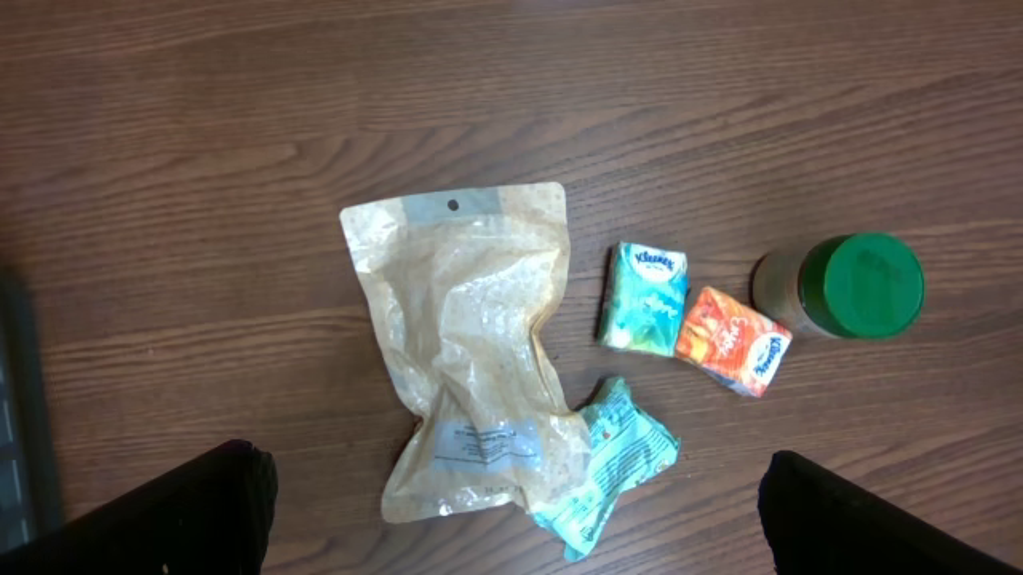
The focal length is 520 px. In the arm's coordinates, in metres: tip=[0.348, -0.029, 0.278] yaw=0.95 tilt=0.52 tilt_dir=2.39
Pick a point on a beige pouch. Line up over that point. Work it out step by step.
Beige pouch: pixel (472, 368)
Spot straight below the gripper: (481, 364)
Offset right in the image ≈ -0.005 m
Offset up in the image ≈ -0.003 m
Image right, in the arm's axes = (cos(yaw), sin(yaw)) = (cos(0.95), sin(0.95)) = (0.582, 0.813)
Image up, in the arm's axes = (-sin(yaw), cos(yaw)) = (-0.813, 0.582)
Move = offset right · image right + offset up · image up = -0.005 · (0.582, 0.813) + (-0.003) · (-0.813, 0.582) = (0.000, -0.006) m
New position = tip + move = (0.348, -0.029) + (0.000, -0.006) = (0.348, -0.035) m
Length of the move = √(0.000² + (-0.006)²) = 0.006 m
Already lined up (within 0.02 m)? 0.006 < 0.02, so yes
